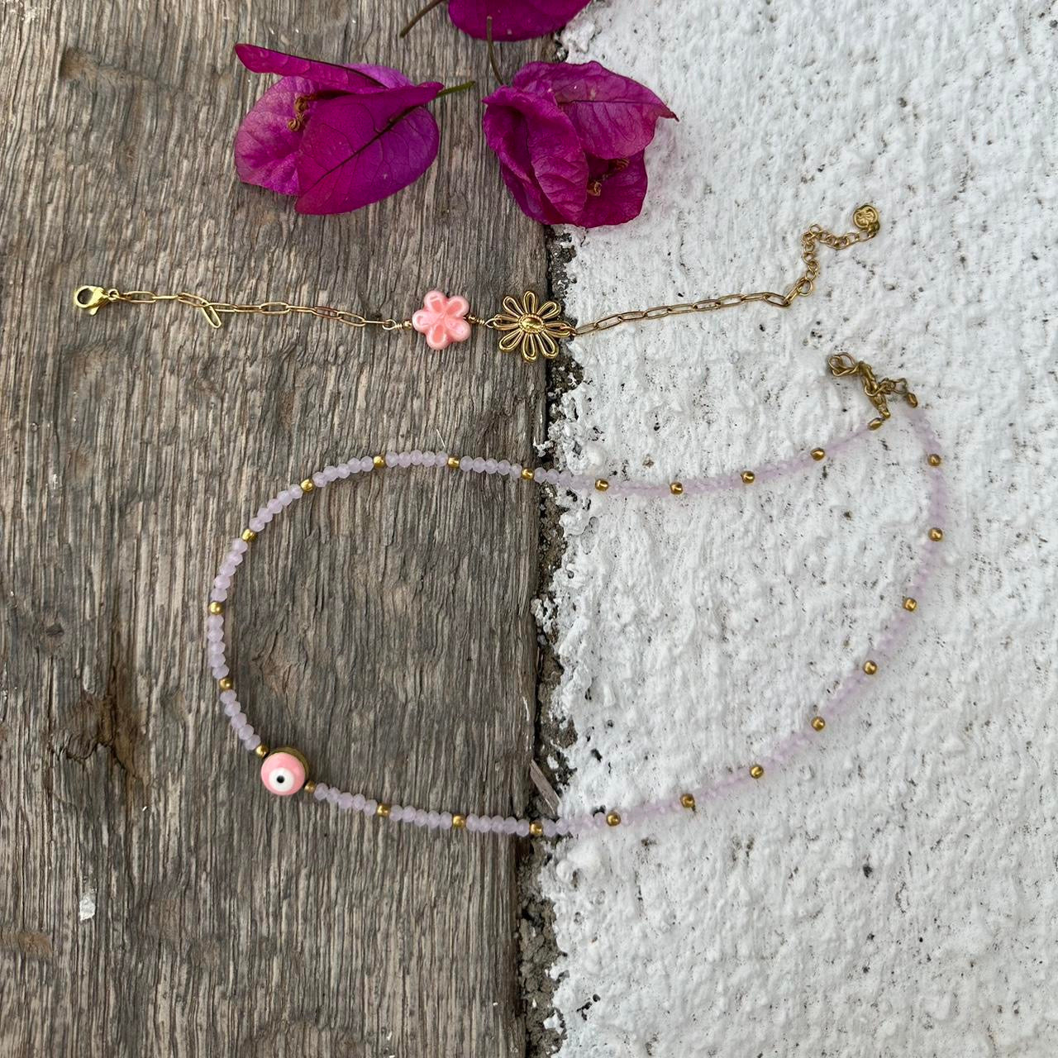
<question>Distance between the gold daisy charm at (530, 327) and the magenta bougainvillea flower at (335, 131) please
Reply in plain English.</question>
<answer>Around 65 mm, point to point.</answer>
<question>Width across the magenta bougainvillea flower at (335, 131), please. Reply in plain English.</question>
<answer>Best guess: 35 mm.</answer>
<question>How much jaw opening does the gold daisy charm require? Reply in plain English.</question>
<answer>Somewhere near 19 mm.</answer>
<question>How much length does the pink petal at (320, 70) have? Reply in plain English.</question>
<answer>close to 41 mm</answer>
